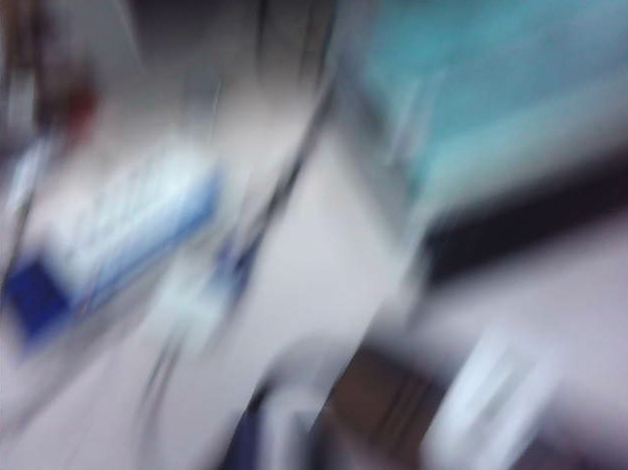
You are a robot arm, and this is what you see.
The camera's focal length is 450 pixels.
- Camera-to-surface at (105,226) range? (in cm)
= 39.5
- Depth order question: does the surface at (494,192) come after the surface at (355,13) going away from the camera? Reply YES or NO.
= NO.
- Determine the distance from the surface at (403,66) to the surface at (355,13). (in cm)
= 7.7
- Let me know the depth of the surface at (403,66). (in cm)
= 31.3
